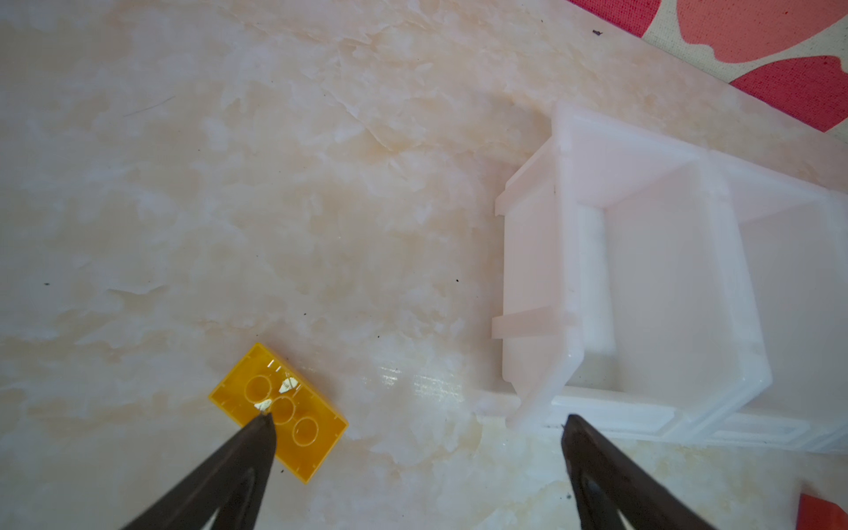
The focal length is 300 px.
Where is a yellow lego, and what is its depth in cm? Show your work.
Location: (263, 385)
Edges: (233, 368), (329, 453)
Size in pixels = sqrt((329 - 233)^2 + (453 - 368)^2) = 128 px
True size ≈ 6.4 cm
Depth = focal length * true size / size in pixels = 300 * 6.4 / 128 = 15.0 cm
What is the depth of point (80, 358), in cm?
15.6
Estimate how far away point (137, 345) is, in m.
0.163
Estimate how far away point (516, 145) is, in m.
0.268
